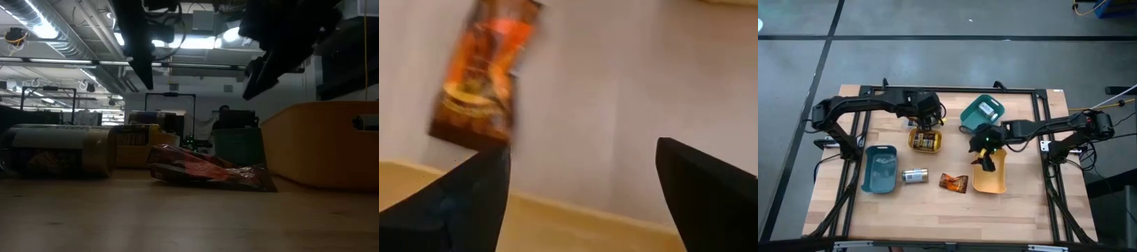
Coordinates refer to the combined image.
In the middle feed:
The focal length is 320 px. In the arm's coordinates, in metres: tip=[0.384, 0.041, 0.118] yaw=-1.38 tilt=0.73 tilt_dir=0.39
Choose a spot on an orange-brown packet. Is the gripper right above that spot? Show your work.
Orange-brown packet: pixel (483, 63)
Where the gripper would land: (597, 188)
Offset right in the picture ≈ -0.077 m
Offset up in the picture ≈ 0.086 m
Picture right, in the arm's axes = (cos(yaw), sin(yaw)) = (cos(-1.38), sin(-1.38)) = (0.190, -0.982)
Picture up, in the arm's axes = (-sin(yaw), cos(yaw)) = (0.982, 0.190)
Move = offset right * picture right + offset up * picture up = -0.077 * (0.190, -0.982) + 0.086 * (0.982, 0.190) = (0.070, 0.092) m
Goal = tip + move = (0.384, 0.041) + (0.070, 0.092) = (0.454, 0.133) m
Distance to move = sqrt(0.070^2 + 0.092^2) = 0.116 m
Lined up (within 0.02 m)? 0.116 >= 0.02, so no
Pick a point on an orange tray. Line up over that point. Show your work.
Orange tray: pixel (561, 221)
Where the gripper would land: (597, 188)
Offset right in the picture ≈ -0.026 m
Offset up in the picture ≈ -0.022 m
Picture right, in the arm's axes = (cos(yaw), sin(yaw)) = (cos(-1.38), sin(-1.38)) = (0.190, -0.982)
Picture up, in the arm's axes = (-sin(yaw), cos(yaw)) = (0.982, 0.190)
Move = offset right * picture right + offset up * picture up = -0.026 * (0.190, -0.982) + (-0.022) * (0.982, 0.190) = (-0.027, 0.021) m
Goal = tip + move = (0.384, 0.041) + (-0.027, 0.021) = (0.357, 0.062) m
Distance to move = sqrt((-0.027)^2 + 0.021^2) = 0.034 m
Lined up before the move (within 0.02 m)? 0.034 >= 0.02, so no
